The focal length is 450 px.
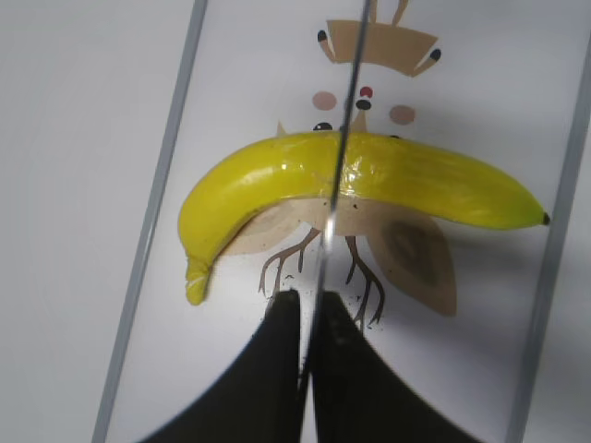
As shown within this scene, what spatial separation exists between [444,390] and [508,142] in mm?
132

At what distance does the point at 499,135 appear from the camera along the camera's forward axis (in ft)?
0.767

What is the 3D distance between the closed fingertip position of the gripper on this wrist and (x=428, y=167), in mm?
119

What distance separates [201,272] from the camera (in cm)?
24.6

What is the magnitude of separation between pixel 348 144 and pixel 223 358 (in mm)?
139

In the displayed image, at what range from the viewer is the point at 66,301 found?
278mm

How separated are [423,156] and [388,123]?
39mm

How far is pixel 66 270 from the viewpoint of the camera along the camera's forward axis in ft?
0.913

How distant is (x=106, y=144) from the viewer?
274 mm

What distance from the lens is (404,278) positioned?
0.240 metres

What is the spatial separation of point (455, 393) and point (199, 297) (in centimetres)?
14.4

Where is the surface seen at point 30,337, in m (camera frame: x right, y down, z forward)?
(-0.165, 0.080, 0.283)

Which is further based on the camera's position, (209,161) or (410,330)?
(209,161)

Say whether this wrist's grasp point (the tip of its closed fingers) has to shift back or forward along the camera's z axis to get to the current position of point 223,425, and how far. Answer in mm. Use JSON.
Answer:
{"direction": "back", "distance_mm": 56}

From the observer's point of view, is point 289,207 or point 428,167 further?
point 289,207

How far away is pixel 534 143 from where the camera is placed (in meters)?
0.232

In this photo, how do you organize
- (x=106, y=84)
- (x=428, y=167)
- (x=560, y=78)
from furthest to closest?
(x=106, y=84), (x=560, y=78), (x=428, y=167)

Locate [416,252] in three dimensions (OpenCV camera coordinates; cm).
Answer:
(6.3, 2.3, 23.9)

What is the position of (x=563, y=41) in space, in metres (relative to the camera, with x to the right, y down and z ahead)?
(0.134, -0.084, 0.230)

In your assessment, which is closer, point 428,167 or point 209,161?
point 428,167

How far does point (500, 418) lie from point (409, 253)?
0.310ft

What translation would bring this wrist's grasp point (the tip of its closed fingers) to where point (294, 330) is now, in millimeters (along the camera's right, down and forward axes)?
(-3, -6, -24)

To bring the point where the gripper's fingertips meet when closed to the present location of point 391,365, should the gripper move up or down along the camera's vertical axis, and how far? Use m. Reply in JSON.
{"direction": "down", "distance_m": 0.051}

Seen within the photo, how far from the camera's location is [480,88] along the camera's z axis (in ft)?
0.772

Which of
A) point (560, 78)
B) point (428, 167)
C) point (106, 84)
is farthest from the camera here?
point (106, 84)

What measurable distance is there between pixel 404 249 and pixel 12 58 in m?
0.265

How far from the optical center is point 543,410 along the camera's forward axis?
9.24 inches
